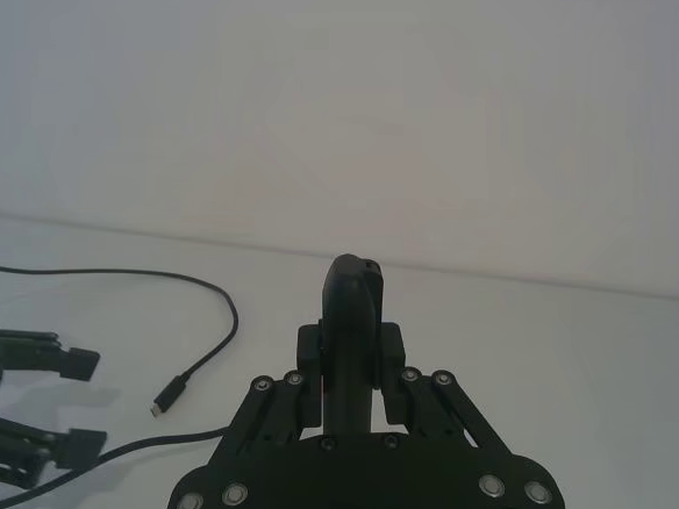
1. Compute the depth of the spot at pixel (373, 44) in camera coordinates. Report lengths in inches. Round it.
Approx. 18 inches
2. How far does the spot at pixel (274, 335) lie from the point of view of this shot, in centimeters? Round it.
Approx. 38 centimeters
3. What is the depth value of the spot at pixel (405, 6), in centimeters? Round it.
Approx. 45 centimeters
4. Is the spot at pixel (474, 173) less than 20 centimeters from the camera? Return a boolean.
False
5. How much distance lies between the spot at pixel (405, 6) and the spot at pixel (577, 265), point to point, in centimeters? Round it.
Approx. 34 centimeters
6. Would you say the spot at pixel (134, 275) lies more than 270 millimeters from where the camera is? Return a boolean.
True
